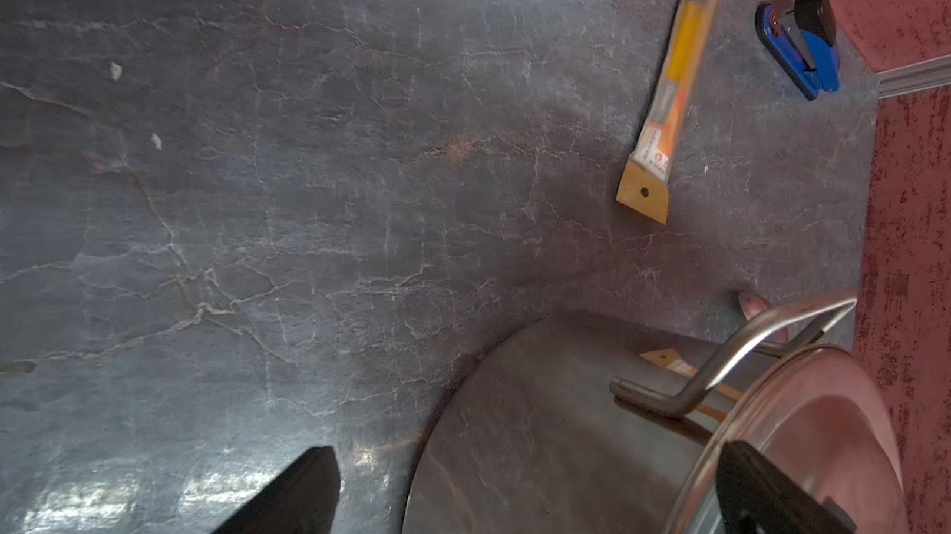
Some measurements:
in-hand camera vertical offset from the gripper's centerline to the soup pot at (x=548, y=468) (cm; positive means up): -7.8
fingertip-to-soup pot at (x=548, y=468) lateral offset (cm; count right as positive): 0.9
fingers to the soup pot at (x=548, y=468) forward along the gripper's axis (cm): 5.3
